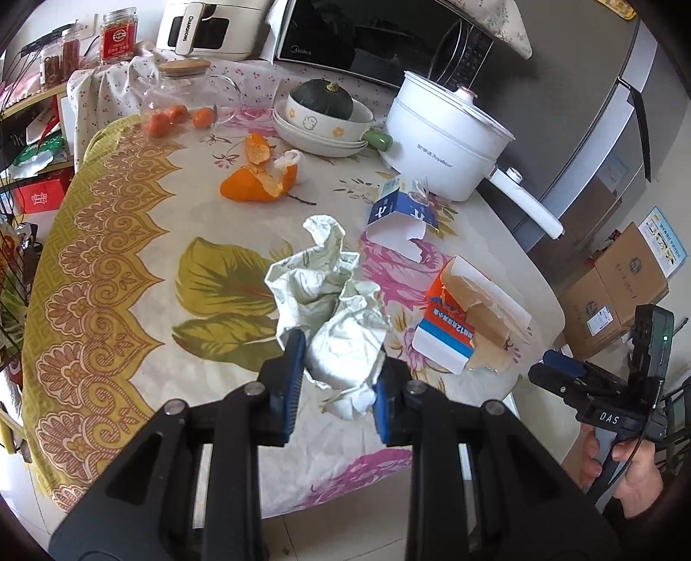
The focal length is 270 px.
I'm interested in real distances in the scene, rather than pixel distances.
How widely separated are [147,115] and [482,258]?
0.582 metres

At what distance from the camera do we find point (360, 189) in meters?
0.376

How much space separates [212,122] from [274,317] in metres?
0.359

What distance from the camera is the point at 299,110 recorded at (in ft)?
1.129

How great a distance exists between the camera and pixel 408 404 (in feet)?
0.247

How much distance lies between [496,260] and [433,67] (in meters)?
0.447

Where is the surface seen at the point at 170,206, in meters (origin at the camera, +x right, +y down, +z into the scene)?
(-0.182, -0.073, 0.250)

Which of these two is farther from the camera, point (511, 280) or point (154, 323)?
point (511, 280)

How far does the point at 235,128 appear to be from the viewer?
0.391 m

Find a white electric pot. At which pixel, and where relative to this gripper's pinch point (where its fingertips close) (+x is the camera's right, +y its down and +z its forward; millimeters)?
(441,138), offset (166, -241, 221)

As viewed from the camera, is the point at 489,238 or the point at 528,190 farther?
the point at 528,190

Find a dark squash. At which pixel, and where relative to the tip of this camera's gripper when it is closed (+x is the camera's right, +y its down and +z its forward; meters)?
(324,108), offset (-0.014, -0.278, 0.214)

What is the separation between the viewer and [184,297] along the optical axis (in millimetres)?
198

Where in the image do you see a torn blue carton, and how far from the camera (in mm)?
[397,207], 280 mm

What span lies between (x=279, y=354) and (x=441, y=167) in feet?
1.205

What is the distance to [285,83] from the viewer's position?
1.418ft

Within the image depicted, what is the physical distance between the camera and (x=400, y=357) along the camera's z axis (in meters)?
0.229

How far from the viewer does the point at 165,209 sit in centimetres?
24.5

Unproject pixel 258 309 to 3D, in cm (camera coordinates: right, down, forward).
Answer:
(-6.3, 3.1, 21.6)

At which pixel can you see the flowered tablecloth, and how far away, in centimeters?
(108,259), 18.7 centimeters

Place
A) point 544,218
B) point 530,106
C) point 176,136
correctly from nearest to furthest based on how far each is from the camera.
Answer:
point 176,136 < point 544,218 < point 530,106
